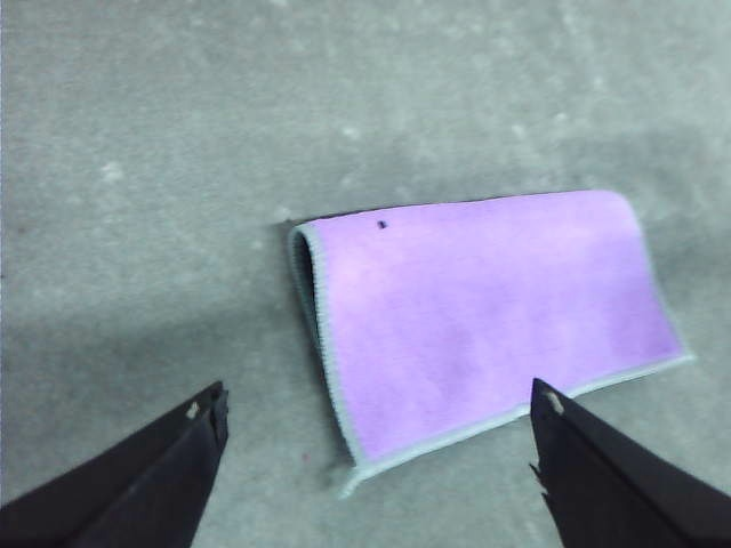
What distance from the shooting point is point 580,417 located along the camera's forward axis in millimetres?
108

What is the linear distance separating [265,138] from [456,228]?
4.55 inches

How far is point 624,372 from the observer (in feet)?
1.08

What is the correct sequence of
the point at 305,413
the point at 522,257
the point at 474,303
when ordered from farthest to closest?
1. the point at 522,257
2. the point at 474,303
3. the point at 305,413

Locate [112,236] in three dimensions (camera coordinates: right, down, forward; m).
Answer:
(-0.115, -0.016, 0.224)

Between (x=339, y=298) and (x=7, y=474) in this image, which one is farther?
(x=339, y=298)

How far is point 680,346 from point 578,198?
126 mm

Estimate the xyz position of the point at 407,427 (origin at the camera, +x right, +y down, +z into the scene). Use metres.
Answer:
(0.013, 0.074, 0.249)

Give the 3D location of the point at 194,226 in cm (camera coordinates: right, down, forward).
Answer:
(-8.6, -2.2, 24.1)

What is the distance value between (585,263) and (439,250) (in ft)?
0.38

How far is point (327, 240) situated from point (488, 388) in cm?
11.7

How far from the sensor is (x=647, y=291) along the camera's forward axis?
36.1 cm

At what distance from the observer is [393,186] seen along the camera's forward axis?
299mm

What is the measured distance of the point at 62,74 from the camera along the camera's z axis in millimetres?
235

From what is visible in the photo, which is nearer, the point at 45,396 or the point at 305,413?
the point at 45,396

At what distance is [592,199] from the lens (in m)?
0.36

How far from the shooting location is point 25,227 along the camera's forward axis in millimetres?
211

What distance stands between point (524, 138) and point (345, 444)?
0.24m

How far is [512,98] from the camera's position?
36.8cm

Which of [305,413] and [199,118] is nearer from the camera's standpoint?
[305,413]

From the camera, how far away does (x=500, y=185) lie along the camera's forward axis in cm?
33.8

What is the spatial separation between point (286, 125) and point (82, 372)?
0.15 meters

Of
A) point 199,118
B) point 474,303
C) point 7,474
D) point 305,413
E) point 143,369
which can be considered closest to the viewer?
point 7,474
